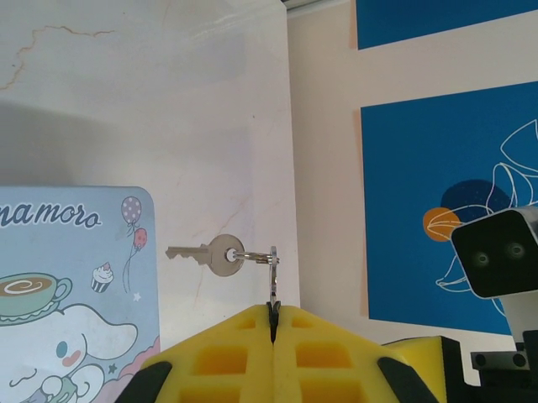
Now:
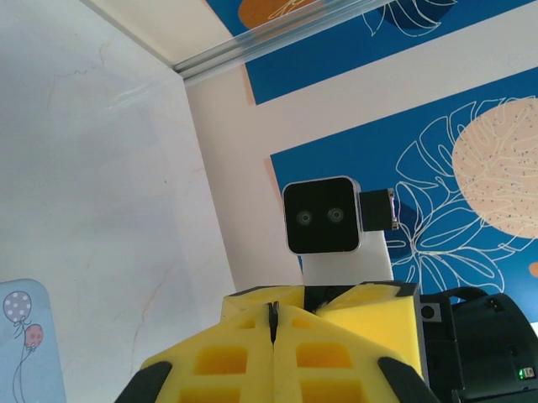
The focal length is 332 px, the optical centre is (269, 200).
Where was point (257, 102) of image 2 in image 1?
[360, 47]
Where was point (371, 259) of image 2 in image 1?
moved
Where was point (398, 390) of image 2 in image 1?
on the gripper
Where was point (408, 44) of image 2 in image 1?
out of view
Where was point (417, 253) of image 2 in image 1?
hidden
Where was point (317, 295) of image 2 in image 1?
moved
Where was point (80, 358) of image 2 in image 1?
[162, 263]
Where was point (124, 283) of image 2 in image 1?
[205, 206]
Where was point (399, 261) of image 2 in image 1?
hidden
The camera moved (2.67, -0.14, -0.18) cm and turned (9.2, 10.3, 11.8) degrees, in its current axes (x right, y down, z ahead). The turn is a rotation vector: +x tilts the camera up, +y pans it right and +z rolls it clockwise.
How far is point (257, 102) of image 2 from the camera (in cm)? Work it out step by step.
In image 1: (360, 47)
Lens distortion: small
Without the rotation = (360, 47) rotated by (-9.2, -10.3, -11.8) degrees = (270, 102)
Shift in x = 270 - 257 = 13 px
Pixels from centre = 270 - 269 = 1 px
Depth = (focal length × move right - pixels from centre × move ahead) / shift = (332 × 2.67 - 1 × (-0.18)) / 13 = (886.44 - (-0.18)) / 13 = 886.62 / 13 = 68.2 cm
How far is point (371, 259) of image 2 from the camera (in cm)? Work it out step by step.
In image 1: it moved, so can't triangulate
Estimated depth ≈ 17.7 cm
